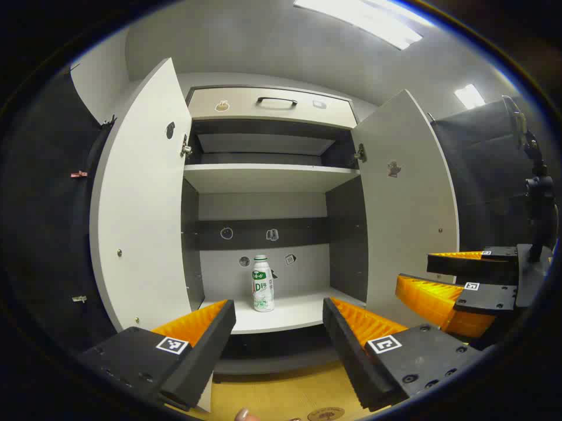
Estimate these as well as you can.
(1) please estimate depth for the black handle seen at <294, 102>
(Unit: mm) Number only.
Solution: 502
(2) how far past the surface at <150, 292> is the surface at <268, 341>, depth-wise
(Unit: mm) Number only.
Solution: 326
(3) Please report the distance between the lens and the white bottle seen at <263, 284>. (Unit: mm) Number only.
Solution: 515
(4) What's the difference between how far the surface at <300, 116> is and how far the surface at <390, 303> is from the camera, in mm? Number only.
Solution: 148
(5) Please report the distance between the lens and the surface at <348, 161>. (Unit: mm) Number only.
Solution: 562
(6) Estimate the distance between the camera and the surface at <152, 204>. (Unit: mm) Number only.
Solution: 261
